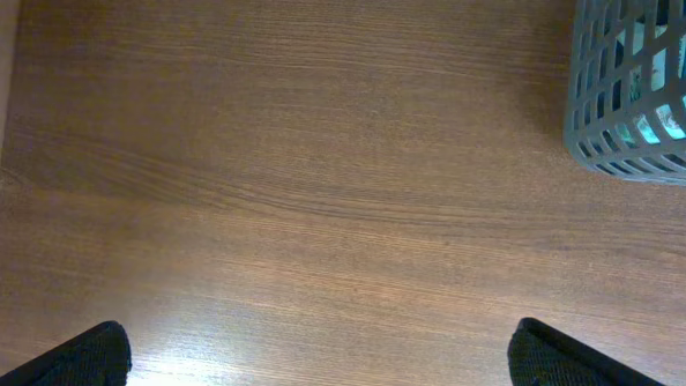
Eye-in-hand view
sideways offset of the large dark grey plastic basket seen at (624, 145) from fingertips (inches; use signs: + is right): 8
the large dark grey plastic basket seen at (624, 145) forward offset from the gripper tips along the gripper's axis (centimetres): 19
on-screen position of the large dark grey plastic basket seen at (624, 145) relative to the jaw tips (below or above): above
